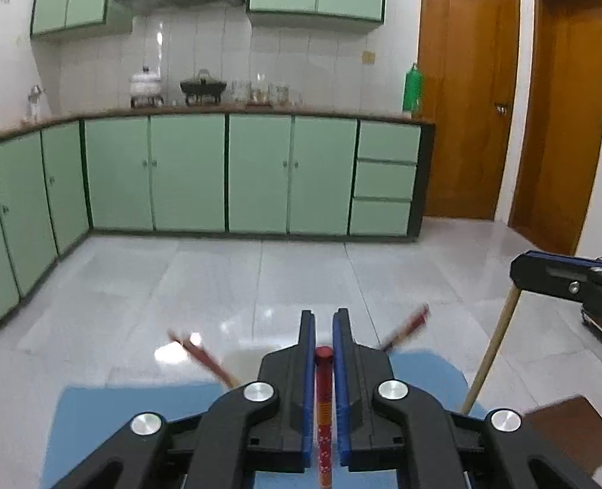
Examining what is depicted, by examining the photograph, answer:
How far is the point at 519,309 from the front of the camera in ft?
4.865

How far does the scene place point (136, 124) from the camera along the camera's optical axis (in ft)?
5.825

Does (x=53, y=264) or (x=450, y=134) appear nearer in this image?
(x=53, y=264)

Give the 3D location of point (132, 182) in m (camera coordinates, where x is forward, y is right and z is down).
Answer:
(1.908, -0.970, -0.341)

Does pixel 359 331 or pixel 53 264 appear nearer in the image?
pixel 359 331

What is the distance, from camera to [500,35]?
2023 mm

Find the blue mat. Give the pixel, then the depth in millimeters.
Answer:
(103,422), 364 millimeters

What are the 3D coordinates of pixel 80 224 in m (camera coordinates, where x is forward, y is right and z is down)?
(1.862, -1.301, -0.101)

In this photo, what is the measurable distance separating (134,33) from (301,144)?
1.441m

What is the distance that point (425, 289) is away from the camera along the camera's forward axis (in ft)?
5.461

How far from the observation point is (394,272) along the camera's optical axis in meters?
1.816

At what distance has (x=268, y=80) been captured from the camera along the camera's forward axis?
2.163 m

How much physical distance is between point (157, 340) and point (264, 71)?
1.734m

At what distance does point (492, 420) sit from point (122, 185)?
2.168 m

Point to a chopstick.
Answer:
[324,445]

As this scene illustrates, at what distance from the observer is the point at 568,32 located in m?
1.652

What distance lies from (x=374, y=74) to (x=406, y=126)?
584 millimetres

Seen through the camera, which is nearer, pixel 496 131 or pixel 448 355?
pixel 448 355

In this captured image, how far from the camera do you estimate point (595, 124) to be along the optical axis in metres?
1.579
